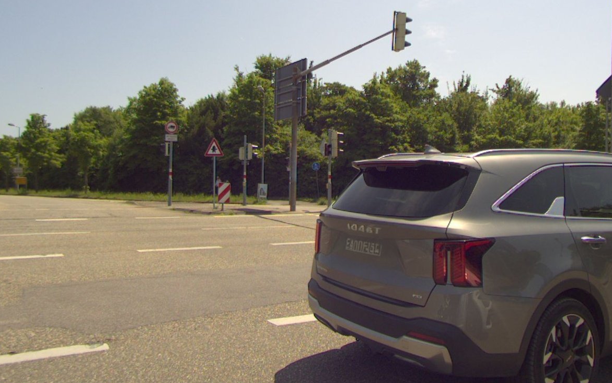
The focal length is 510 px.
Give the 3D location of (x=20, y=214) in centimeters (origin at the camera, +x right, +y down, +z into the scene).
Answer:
(-870, 67, 1561)

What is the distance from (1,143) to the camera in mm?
58957

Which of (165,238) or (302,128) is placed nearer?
(165,238)

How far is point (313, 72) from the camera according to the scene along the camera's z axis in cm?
4803

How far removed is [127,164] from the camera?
4561 centimetres

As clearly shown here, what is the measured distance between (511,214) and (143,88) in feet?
153

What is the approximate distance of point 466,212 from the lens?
3213mm

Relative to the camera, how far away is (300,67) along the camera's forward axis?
2154 centimetres

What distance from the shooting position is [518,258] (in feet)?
10.00

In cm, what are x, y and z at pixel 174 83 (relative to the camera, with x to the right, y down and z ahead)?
(-1203, -945, 4673)

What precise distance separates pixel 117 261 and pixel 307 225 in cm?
623

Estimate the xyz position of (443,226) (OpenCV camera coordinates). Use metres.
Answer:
(0.78, 0.19, 2.95)

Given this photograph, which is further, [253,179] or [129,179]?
[129,179]

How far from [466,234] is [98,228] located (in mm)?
11590

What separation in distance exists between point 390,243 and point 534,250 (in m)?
1.13

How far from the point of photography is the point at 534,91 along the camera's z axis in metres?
53.3

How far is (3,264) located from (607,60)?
11841 millimetres

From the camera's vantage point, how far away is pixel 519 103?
45.8 metres

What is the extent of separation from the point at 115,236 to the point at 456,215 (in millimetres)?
9923

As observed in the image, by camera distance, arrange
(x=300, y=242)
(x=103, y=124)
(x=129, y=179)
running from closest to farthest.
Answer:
(x=300, y=242), (x=129, y=179), (x=103, y=124)

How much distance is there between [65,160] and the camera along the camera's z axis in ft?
205

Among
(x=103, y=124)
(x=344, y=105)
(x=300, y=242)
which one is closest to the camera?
(x=300, y=242)

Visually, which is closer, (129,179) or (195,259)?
(195,259)
